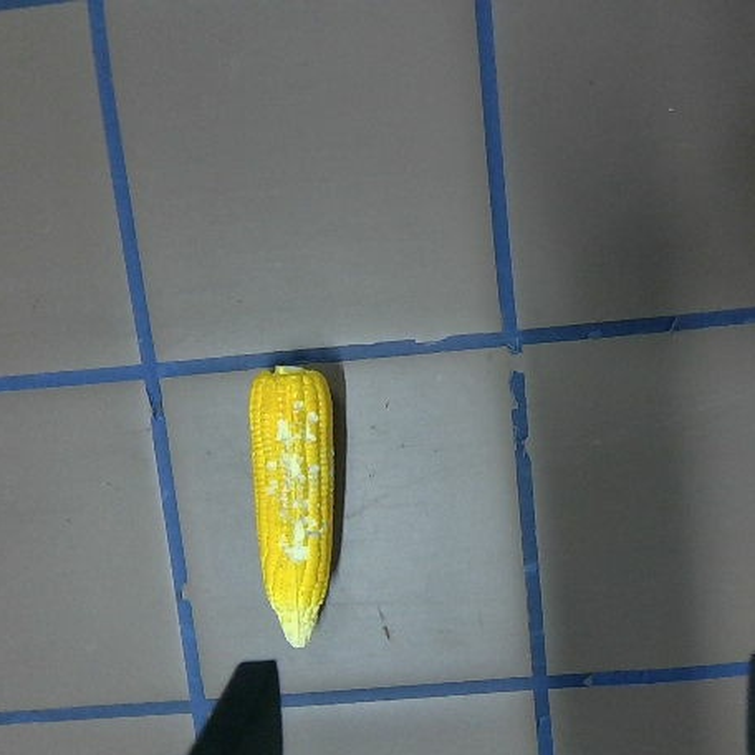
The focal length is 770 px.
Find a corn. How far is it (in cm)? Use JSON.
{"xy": [290, 413], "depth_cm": 45.8}
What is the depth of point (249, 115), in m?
0.477
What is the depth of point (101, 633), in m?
0.531
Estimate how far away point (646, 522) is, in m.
0.508
